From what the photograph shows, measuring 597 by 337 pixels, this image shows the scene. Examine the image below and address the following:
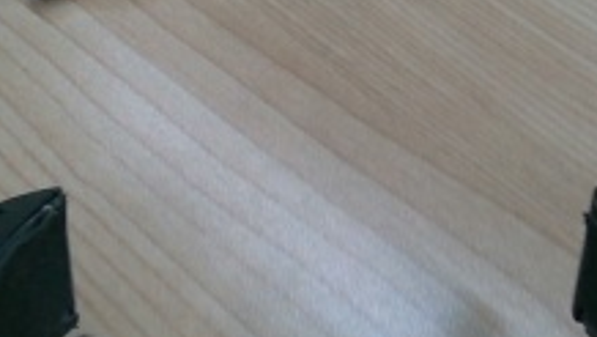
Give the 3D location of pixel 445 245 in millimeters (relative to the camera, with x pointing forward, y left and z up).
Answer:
(136, -33, -17)

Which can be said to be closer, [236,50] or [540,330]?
[540,330]

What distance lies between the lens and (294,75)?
0.157m

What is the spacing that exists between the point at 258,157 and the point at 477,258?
0.184ft

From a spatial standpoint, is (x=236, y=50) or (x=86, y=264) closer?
(x=86, y=264)

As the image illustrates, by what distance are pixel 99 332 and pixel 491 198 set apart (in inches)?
3.70

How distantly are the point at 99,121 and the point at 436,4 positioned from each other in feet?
0.316

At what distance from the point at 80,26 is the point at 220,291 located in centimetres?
8.6

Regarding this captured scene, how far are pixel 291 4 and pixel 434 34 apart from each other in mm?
40

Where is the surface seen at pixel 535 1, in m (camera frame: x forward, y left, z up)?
(0.167, -0.065, 0.046)

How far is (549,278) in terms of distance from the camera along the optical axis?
13.3 centimetres

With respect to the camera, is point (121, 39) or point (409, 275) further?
point (121, 39)

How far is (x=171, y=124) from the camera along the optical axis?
0.492 ft

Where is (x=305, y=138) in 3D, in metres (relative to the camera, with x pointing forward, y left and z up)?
(0.148, -0.001, 0.007)

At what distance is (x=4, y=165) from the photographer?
0.145m

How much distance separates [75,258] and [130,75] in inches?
2.01

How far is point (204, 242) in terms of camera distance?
0.136 meters

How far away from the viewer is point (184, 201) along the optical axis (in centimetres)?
14.1

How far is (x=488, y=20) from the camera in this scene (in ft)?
0.539

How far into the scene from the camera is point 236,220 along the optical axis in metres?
0.139

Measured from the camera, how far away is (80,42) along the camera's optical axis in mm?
161
